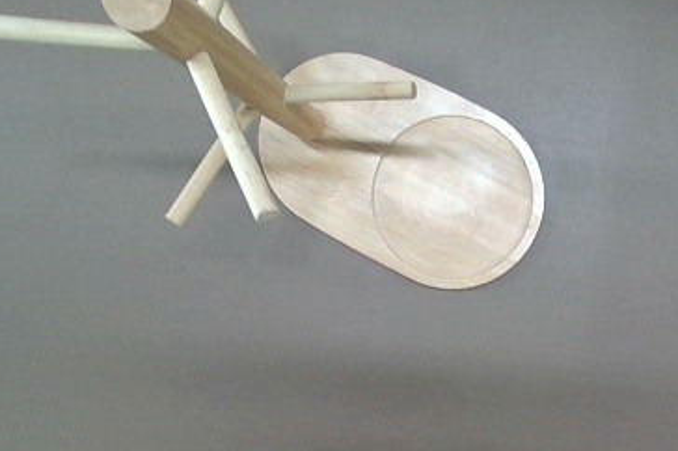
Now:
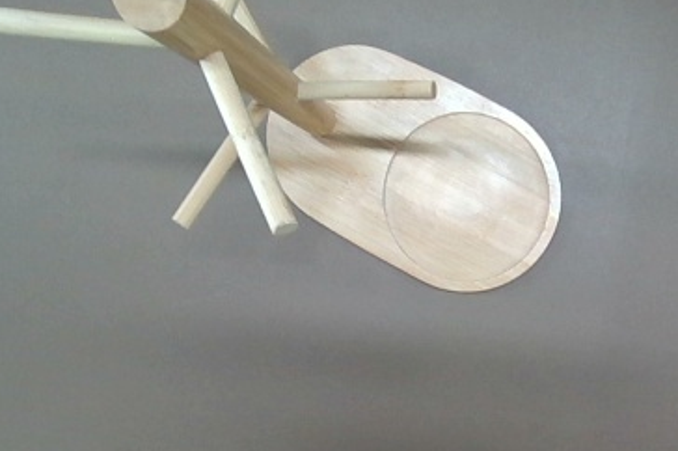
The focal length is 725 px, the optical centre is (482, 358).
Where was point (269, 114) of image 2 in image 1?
[259, 119]
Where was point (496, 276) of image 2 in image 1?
[483, 273]
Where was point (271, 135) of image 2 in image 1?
[262, 140]
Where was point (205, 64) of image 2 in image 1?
[192, 64]
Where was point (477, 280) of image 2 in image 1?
[465, 277]
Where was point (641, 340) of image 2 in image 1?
[626, 333]
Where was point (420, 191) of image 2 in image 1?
[407, 192]
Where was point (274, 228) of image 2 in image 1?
[257, 216]
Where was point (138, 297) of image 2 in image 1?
[136, 300]
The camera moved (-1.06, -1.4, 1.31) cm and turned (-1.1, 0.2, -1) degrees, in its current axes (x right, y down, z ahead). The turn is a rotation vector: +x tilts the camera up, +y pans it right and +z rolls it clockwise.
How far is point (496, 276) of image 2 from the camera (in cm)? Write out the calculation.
Same point in image 1: (483, 273)
Lens distortion: small
Corrected for the turn = (483, 273) rotated by (1.1, -0.2, 1) degrees = (482, 259)
Shift in y = 259 - 276 = -17 px
Pixels from centre = 259 - 358 = -99 px
Depth = (focal length × move down - pixels from centre × move ahead) / shift = (725 × (-1.4) - (-99) × 1.31) / (-17) = (-1015 - (-129.69)) / (-17) = -885.31 / (-17) = 52.1 cm
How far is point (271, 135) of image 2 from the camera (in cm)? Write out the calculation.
Same point in image 1: (262, 140)
Lens distortion: small
Corrected for the turn = (262, 140) rotated by (1.1, -0.2, 1) degrees = (262, 121)
Shift in y = 121 - 135 = -14 px
Pixels from centre = 121 - 358 = -237 px
Depth = (focal length × move down - pixels from centre × move ahead) / shift = (725 × (-1.4) - (-237) × 1.31) / (-14) = (-1015 - (-310.47)) / (-14) = -704.53 / (-14) = 50.3 cm
